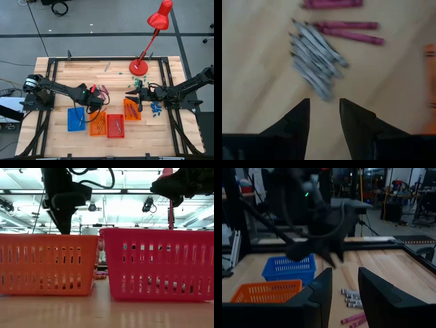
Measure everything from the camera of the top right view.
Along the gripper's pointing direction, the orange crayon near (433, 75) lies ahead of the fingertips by 0.072 m.
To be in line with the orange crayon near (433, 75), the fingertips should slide 0.136 m to the right.
